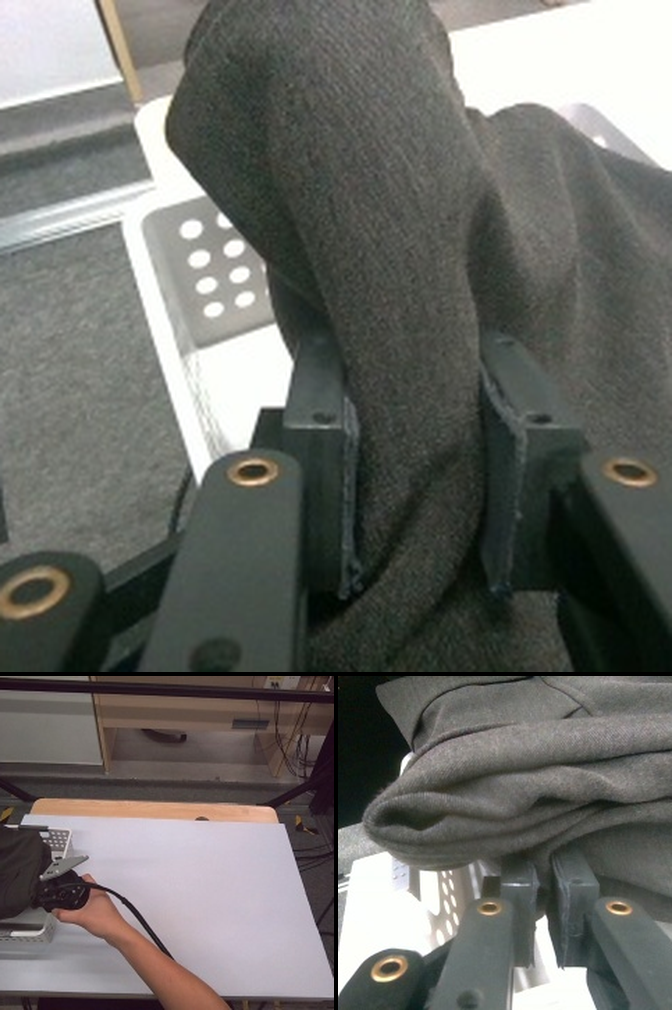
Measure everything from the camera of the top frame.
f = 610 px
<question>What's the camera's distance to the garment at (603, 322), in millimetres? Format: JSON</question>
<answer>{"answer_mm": 171}</answer>
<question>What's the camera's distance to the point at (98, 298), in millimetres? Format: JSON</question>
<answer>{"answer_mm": 1142}</answer>
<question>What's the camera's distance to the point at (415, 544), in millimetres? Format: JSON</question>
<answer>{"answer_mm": 84}</answer>
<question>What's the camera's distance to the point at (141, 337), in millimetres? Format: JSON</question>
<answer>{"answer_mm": 1087}</answer>
